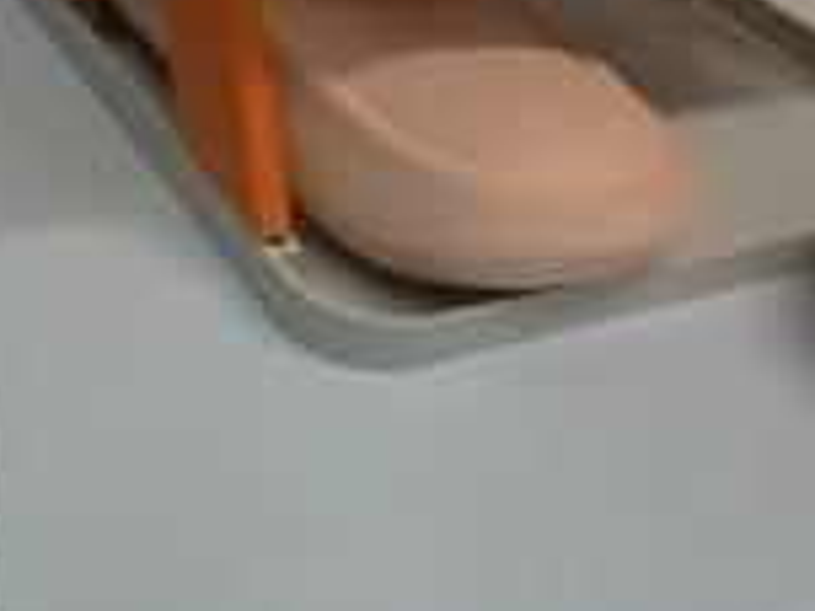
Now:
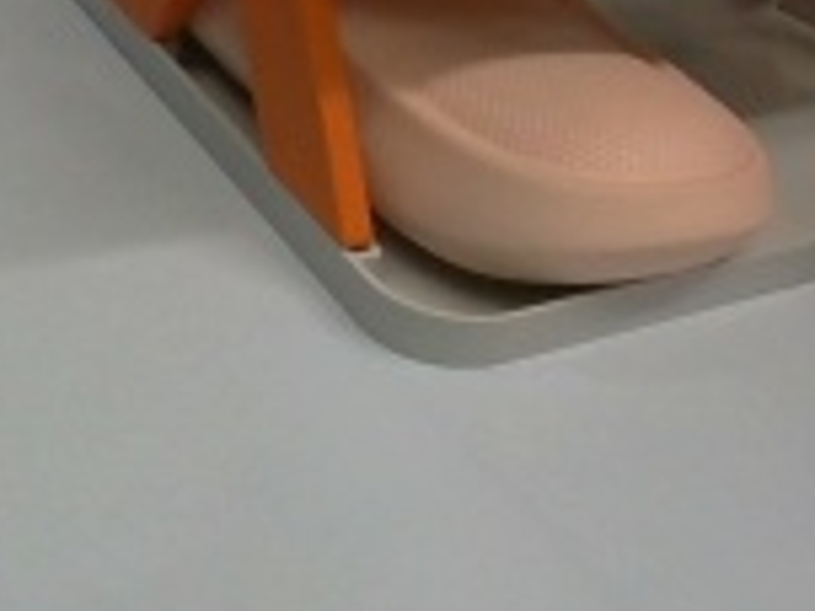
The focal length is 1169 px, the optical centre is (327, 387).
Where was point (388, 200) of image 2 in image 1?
[310, 194]
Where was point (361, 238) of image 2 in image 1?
[280, 232]
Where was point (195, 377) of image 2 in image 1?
[101, 374]
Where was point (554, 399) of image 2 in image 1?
[471, 407]
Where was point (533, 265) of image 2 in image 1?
[455, 268]
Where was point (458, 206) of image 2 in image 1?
[381, 204]
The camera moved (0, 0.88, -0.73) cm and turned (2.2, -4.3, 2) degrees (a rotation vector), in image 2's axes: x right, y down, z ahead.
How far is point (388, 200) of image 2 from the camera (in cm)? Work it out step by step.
Same point in image 1: (310, 194)
Lens distortion: small
Without the rotation = (310, 194) rotated by (-2.2, 4.3, -2) degrees = (392, 239)
Disparity in y = 239 − 200 = 39 px
Pixels from centre = 239 − 387 = -148 px
Depth = (focal length × move down − pixels from centre × move ahead) ÷ disparity = (1169 × 0.88 − (-148) × (-0.73)) ÷ 39 = (1028.72 − 108.04) ÷ 39 = 920.68 ÷ 39 = 23.6 cm
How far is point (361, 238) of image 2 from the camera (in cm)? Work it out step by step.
Same point in image 1: (280, 232)
Lens distortion: small
Without the rotation = (280, 232) rotated by (-2.2, 4.3, -2) degrees = (363, 278)
Disparity in y = 278 − 238 = 40 px
Pixels from centre = 278 − 387 = -109 px
Depth = (focal length × move down − pixels from centre × move ahead) ÷ disparity = (1169 × 0.88 − (-109) × (-0.73)) ÷ 40 = (1028.72 − 79.57) ÷ 40 = 949.15 ÷ 40 = 23.7 cm
